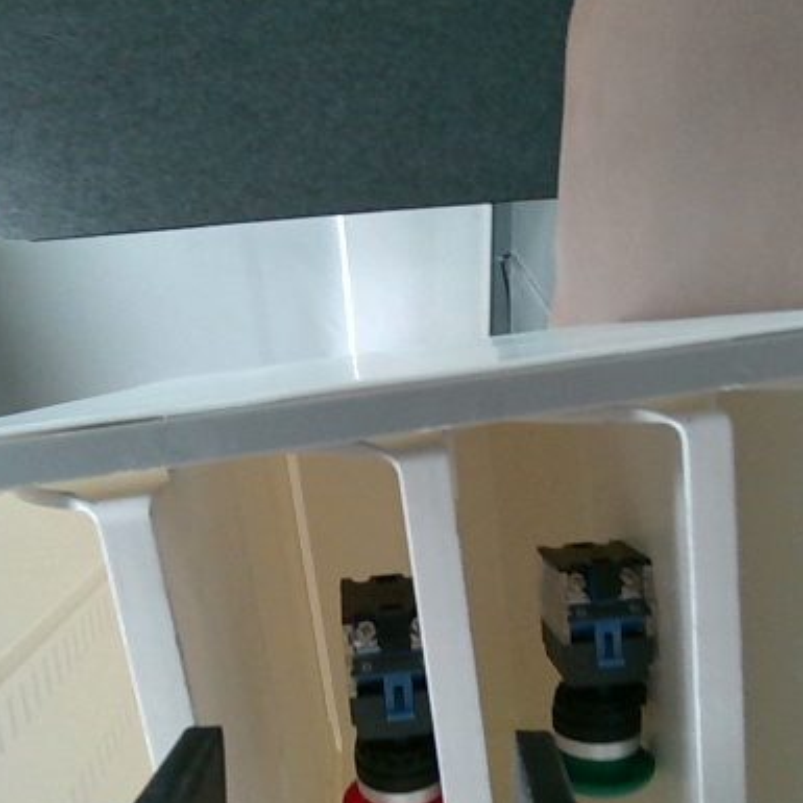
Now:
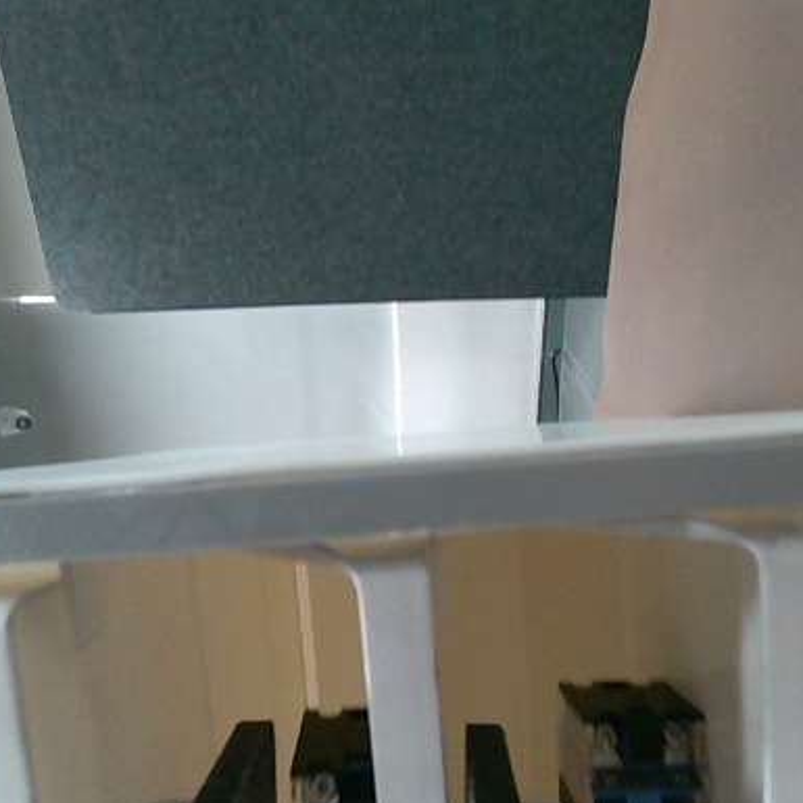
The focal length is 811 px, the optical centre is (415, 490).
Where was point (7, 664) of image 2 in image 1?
[152, 541]
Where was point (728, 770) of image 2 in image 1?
[668, 594]
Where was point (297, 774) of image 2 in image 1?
[346, 622]
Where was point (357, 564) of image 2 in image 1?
[396, 455]
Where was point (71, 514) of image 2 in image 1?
[189, 430]
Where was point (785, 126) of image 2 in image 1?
[709, 58]
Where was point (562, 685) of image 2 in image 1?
[540, 548]
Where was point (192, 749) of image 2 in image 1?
[249, 619]
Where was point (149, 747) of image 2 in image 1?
[226, 613]
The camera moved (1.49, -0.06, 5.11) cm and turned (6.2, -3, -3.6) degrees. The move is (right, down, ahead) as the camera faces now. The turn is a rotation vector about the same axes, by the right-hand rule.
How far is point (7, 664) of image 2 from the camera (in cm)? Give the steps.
Same point in image 1: (152, 541)
Lens distortion: small
Without the rotation = (152, 541) rotated by (-6.2, 3, 3.6) degrees = (190, 613)
Shift in x = 190 - 7 = 183 px
Pixels from centre = 190 - 415 = -225 px
Depth = (focal length × move right - pixels from centre × move ahead) / shift = (811 × 1.49 - (-225) × 5.11) / 183 = (1208.39 - (-1149.75)) / 183 = 2358.14 / 183 = 12.9 cm
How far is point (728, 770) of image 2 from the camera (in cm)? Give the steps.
Same point in image 1: (668, 594)
Lens distortion: small
Without the rotation = (668, 594) rotated by (-6.2, 3, 3.6) degrees = (711, 705)
Shift in y = 705 - 770 = -65 px
Pixels from centre = 705 - 490 = 215 px
Depth = (focal length × move down - pixels from centre × move ahead) / shift = (811 × (-0.06) - 215 × 5.11) / (-65) = (-48.66 - 1098.65) / (-65) = -1147.31 / (-65) = 17.7 cm
